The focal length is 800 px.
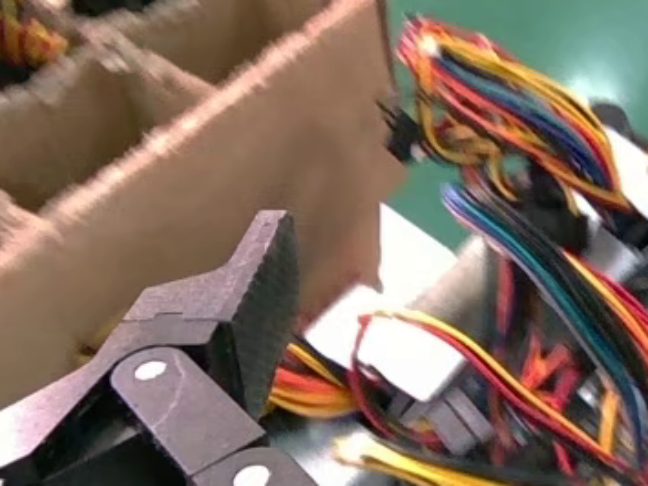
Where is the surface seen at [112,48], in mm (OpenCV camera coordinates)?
(-99, -94, 406)

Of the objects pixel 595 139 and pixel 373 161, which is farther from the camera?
pixel 373 161

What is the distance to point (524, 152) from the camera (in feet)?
1.004

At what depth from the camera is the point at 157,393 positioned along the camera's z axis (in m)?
0.103

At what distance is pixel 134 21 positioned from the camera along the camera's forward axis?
0.419 metres

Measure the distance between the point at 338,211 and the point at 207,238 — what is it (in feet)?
0.350

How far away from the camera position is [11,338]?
0.327m

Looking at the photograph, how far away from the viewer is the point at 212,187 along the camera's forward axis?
0.370 meters

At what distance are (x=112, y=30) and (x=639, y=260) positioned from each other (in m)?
0.275

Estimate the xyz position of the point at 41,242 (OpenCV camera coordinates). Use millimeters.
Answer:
(-100, -1, 318)

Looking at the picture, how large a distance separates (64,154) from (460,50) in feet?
0.701

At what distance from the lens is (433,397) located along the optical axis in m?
0.298

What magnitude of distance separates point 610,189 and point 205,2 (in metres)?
0.245

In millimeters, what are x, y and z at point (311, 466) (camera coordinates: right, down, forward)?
(-3, 77, 289)

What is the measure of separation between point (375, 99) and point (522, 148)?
15.1 centimetres

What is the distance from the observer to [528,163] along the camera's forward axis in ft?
1.028

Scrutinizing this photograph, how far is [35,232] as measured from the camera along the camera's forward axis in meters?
0.318

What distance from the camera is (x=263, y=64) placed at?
0.368 metres

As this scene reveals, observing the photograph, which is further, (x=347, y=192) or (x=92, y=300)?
(x=347, y=192)

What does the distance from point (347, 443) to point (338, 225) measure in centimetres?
21.4
